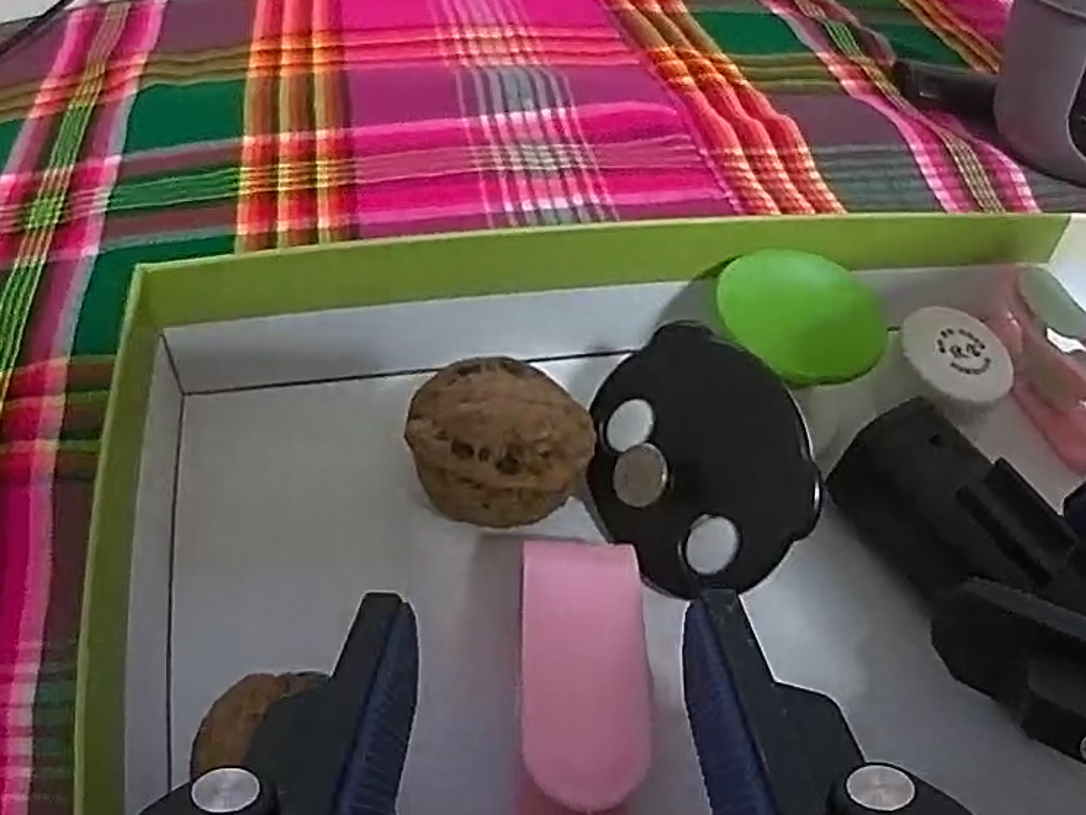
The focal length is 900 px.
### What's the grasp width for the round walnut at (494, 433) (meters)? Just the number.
0.030

